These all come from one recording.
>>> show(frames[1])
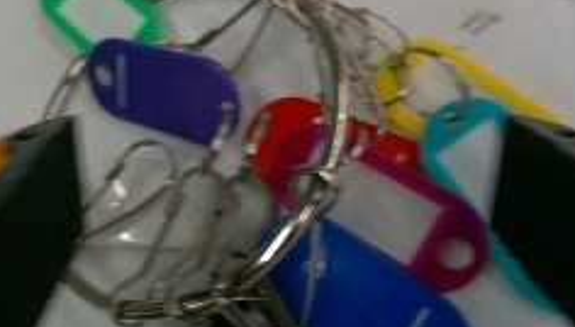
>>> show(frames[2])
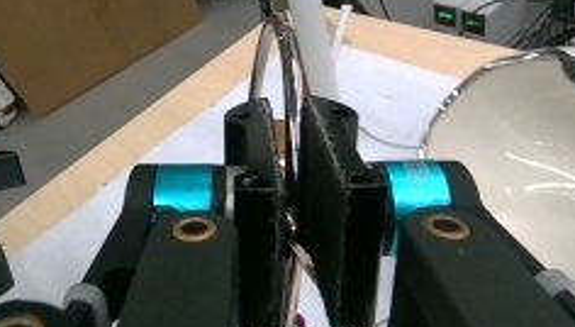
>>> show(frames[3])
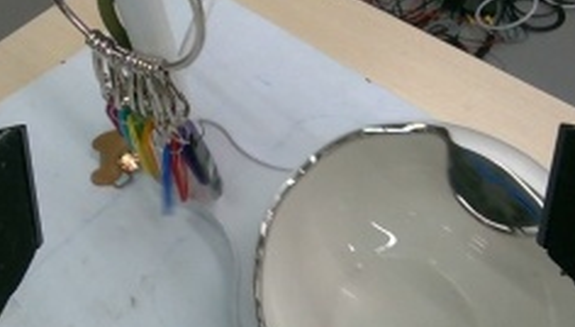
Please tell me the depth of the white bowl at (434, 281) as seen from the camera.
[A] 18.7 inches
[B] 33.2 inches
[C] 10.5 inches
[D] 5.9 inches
[C] 10.5 inches
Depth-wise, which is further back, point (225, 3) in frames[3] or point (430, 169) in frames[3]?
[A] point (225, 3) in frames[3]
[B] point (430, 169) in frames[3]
[A] point (225, 3) in frames[3]
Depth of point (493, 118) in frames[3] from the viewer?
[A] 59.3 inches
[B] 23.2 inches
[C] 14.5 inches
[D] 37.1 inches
[C] 14.5 inches
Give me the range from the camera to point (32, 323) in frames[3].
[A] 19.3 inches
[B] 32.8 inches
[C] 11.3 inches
[C] 11.3 inches
